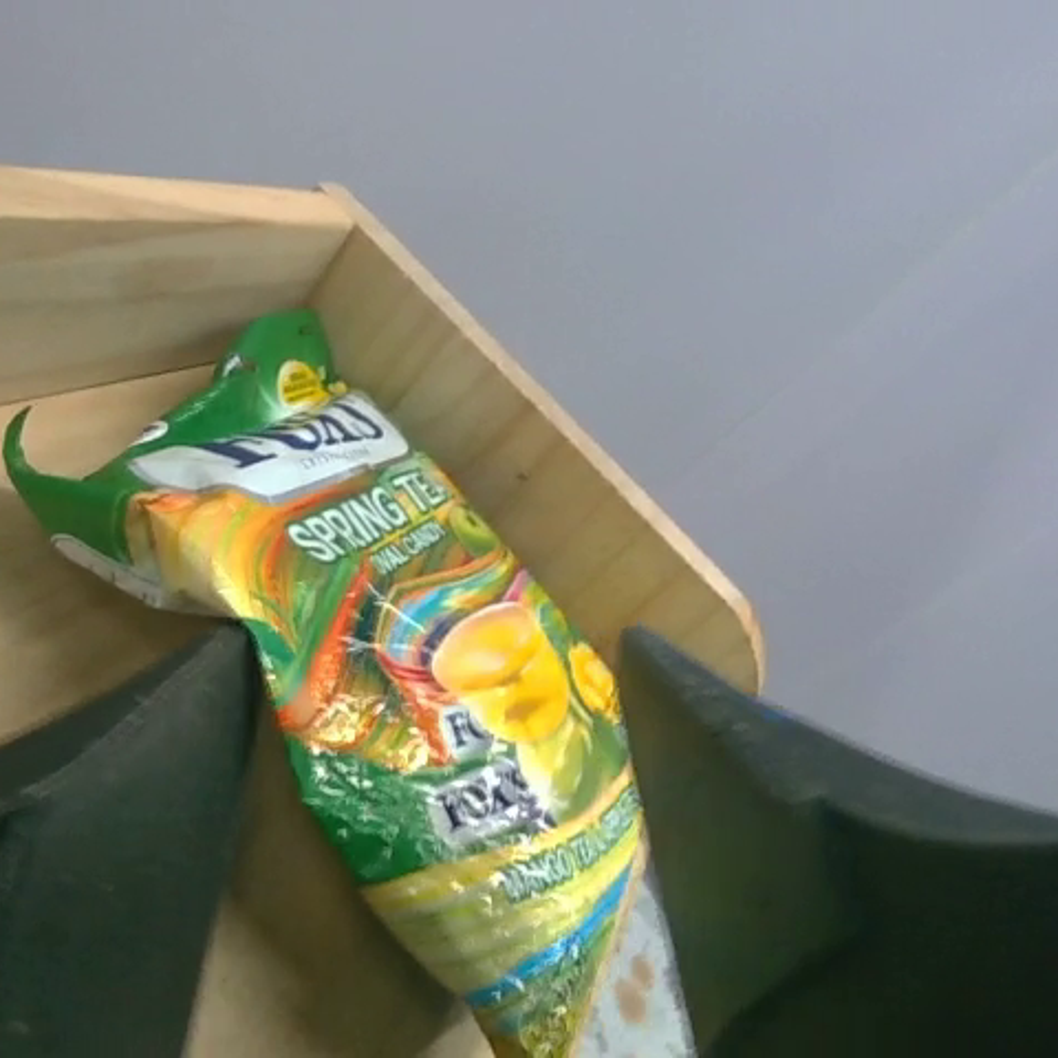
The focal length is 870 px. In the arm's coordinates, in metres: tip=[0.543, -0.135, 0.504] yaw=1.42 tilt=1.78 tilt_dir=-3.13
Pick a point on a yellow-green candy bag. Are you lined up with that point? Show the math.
Yellow-green candy bag: pixel (417, 730)
Going straight down, the gripper lands at: (381, 697)
Offset right in the picture ~ 0.009 m
Offset up in the picture ~ -0.004 m
Picture right, in the arm's axes = (cos(yaw), sin(yaw)) = (cos(1.42), sin(1.42)) = (0.150, 0.989)
Picture up, in the arm's axes = (-sin(yaw), cos(yaw)) = (-0.989, 0.150)
Move = offset right * picture right + offset up * picture up = 0.009 * (0.150, 0.989) + (-0.004) * (-0.989, 0.150) = (0.005, 0.008) m
New position = tip + move = (0.543, -0.135) + (0.005, 0.008) = (0.548, -0.127) m
Length of the move = sqrt(0.005**2 + 0.008**2) = 0.009 m
Lined up (within 0.02 m)? 0.009 < 0.02, so yes
